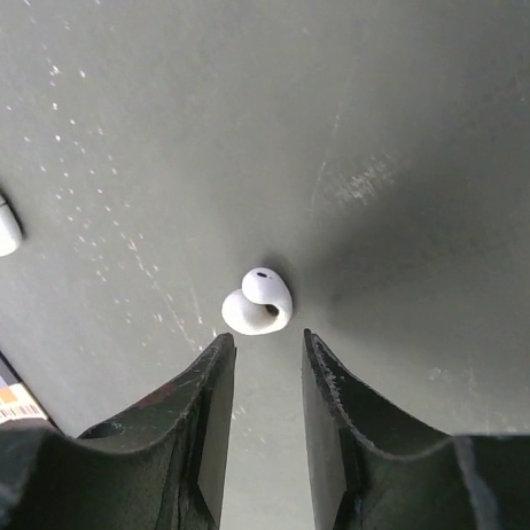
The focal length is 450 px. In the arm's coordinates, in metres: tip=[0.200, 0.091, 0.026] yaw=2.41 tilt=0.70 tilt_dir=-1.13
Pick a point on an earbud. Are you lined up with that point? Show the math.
Earbud: pixel (258, 309)
Where the gripper would land if lowered vertically: (290, 321)
Offset right in the image ≈ -0.010 m
Offset up in the image ≈ 0.003 m
Image right, in the arm's axes = (cos(yaw), sin(yaw)) = (cos(2.41), sin(2.41)) = (-0.744, 0.668)
Image up, in the arm's axes = (-sin(yaw), cos(yaw)) = (-0.668, -0.744)
Move = offset right × image right + offset up × image up = -0.010 × (-0.744, 0.668) + 0.003 × (-0.668, -0.744) = (0.005, -0.009) m
Target = tip + move = (0.200, 0.091) + (0.005, -0.009) = (0.205, 0.082) m
Length of the move = √(0.005² + (-0.009)²) = 0.010 m
Lined up (within 0.02 m)? 0.010 < 0.02, so yes
